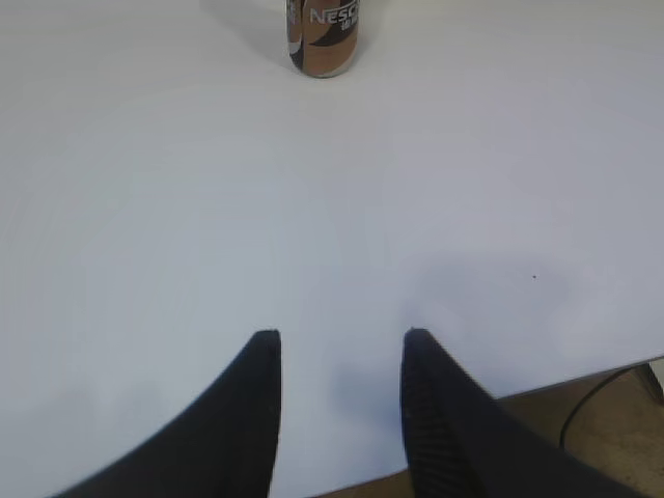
Q1. For this image, determine the depth of pixel 53,131. Answer in a sentence.
A1. It's roughly 40.7 centimeters from the lens.

Q2. Tell me the distance from the viewpoint to pixel 644,313. Answer in a sentence.
A2. It's 36.2 centimeters away.

Q3. Pixel 185,263 is how far from pixel 319,204? Tell me briefly.
A3. roughly 10.6 centimeters

Q4. I need the actual distance from pixel 53,131 to pixel 471,324, not the on-screen one. Answer in a sentence.
A4. That's roughly 35.1 centimeters.

